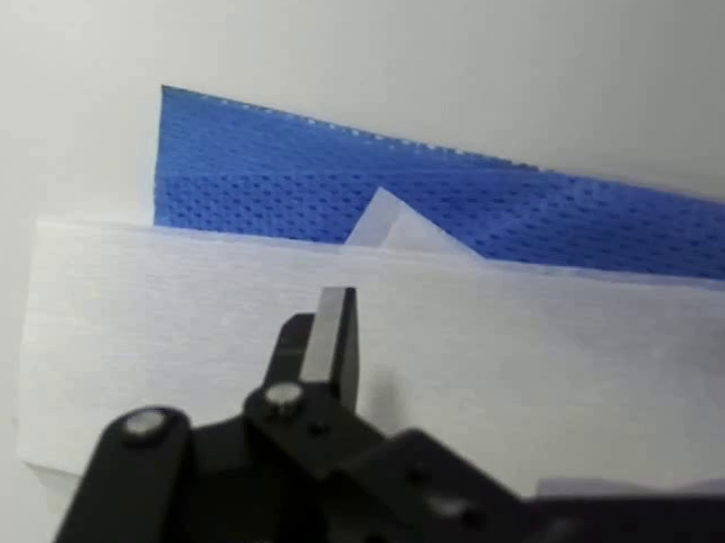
I'd like the distance from the camera to the blue cloth at pixel (243, 141). A rough figure will do.
=> 209 mm
I'd like the distance from the camera to point (488, 487). A rough figure will do.
=> 90 mm
I'd like the distance from the camera to point (40, 467). A rough figure will do.
=> 282 mm
